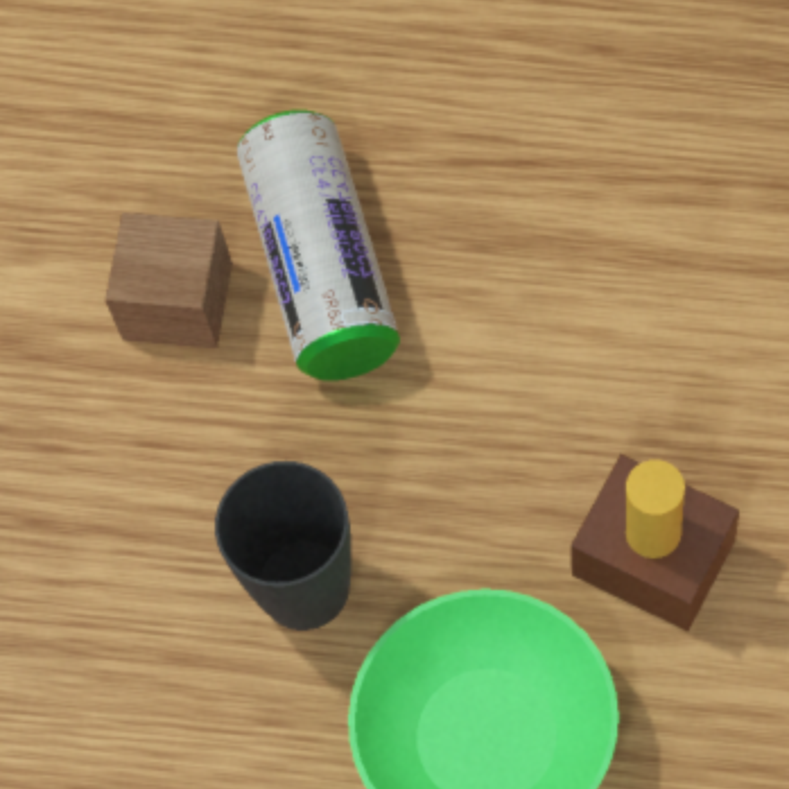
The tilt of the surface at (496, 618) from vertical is 33°.
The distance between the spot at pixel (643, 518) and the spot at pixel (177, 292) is 26.9 cm.
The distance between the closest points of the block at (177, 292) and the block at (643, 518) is 21.7 cm.
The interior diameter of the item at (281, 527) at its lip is 5.7 cm.
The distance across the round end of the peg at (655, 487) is 2.6 cm.
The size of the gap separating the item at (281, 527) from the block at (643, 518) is 10.3 cm.
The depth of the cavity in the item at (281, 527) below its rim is 8.4 cm.
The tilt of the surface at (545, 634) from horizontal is 58°.
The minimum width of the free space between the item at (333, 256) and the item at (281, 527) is 7.8 cm.
